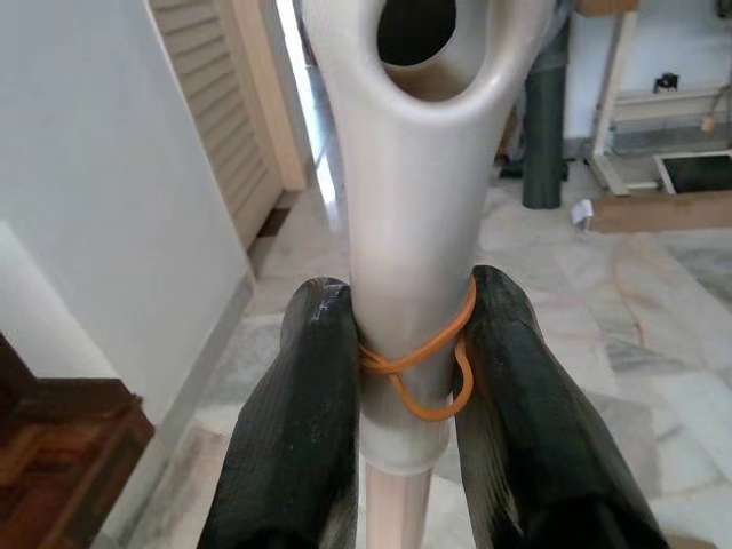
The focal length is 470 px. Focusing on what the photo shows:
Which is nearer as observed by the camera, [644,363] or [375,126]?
[375,126]

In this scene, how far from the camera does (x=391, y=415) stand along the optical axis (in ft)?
0.300

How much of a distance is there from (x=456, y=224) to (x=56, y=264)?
35.91 inches

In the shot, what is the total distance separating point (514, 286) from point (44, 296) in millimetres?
920

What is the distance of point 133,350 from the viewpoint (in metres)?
0.935

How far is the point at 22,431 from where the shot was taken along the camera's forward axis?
3.002 ft

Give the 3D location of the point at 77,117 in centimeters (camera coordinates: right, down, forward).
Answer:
(-52.8, -27.9, 83.4)

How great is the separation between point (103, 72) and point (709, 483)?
4.438ft

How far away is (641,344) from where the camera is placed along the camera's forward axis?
1077 mm

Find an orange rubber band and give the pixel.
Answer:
(416, 365)

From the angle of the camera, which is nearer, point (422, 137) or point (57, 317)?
point (422, 137)

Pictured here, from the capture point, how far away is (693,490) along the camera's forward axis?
0.826 meters

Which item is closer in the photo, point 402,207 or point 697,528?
point 402,207

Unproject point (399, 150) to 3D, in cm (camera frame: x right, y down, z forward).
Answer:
(0.4, -1.6, 6.0)

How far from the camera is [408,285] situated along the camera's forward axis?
0.070 metres

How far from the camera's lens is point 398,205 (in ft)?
0.210

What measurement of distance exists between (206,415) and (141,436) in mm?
176

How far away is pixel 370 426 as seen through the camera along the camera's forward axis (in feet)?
0.314
